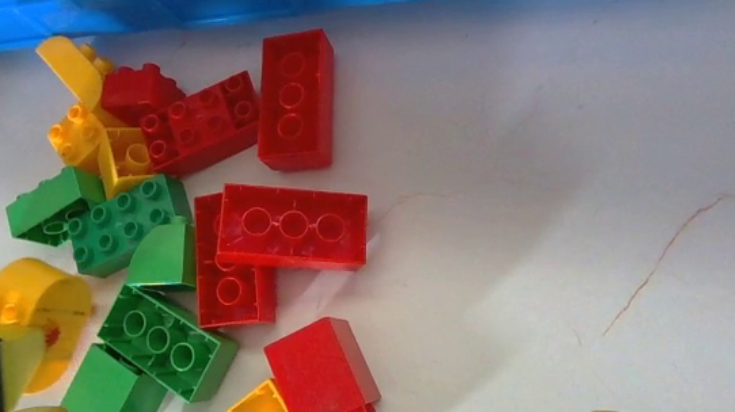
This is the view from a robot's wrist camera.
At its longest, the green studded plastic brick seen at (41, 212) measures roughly 5.3 centimetres.
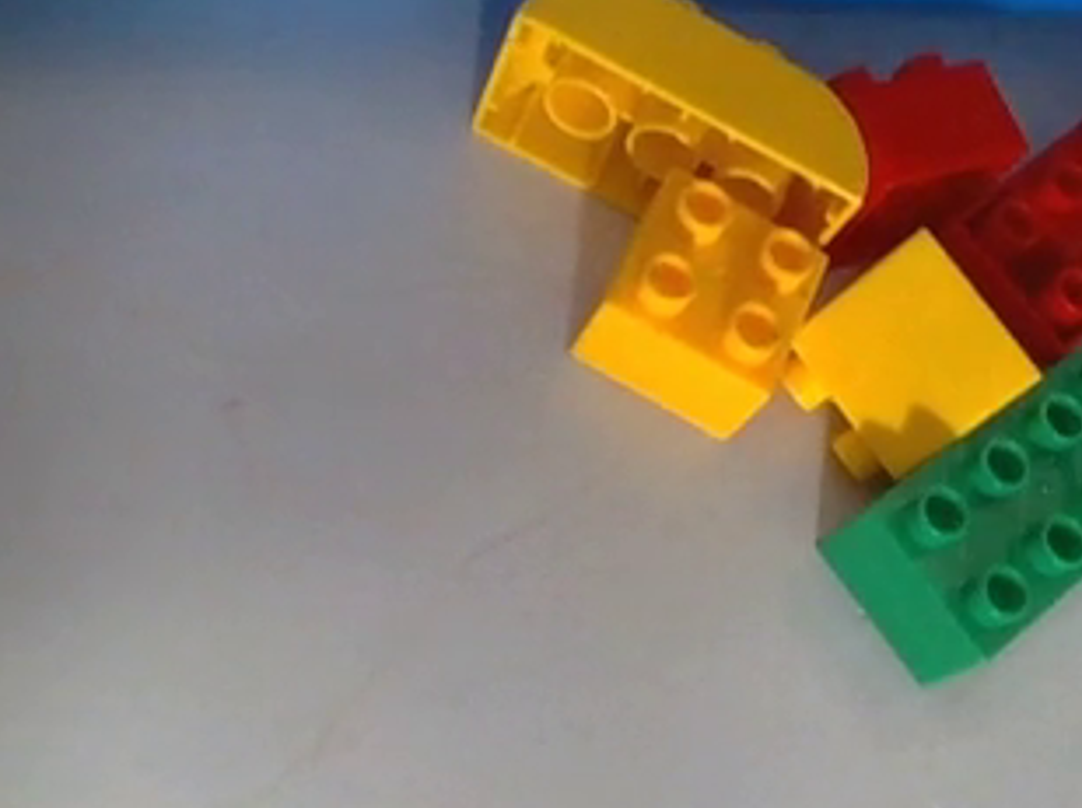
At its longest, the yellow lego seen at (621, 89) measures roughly 6.3 centimetres.
